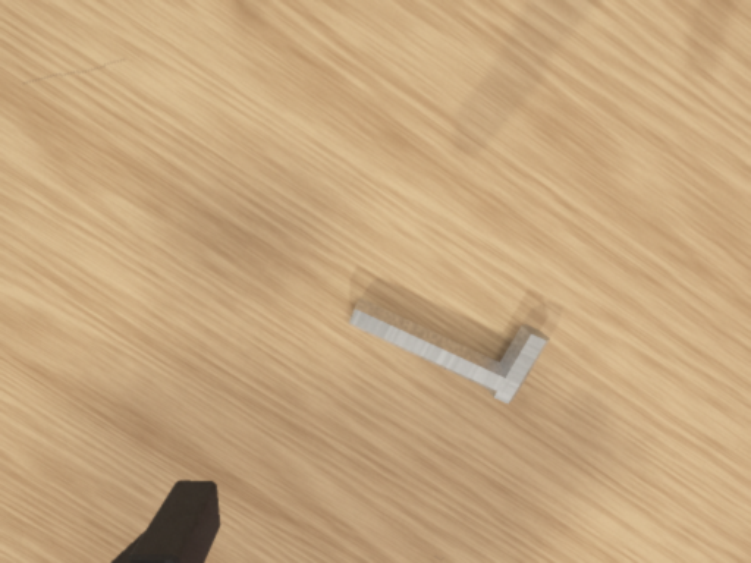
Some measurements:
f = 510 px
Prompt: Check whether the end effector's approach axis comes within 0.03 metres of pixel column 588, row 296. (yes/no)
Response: No

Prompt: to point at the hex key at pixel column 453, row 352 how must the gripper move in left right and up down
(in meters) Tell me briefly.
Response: Roughly 0.000 metres to the left and 0.006 metres up.

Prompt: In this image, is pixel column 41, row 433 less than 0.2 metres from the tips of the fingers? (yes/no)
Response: Yes

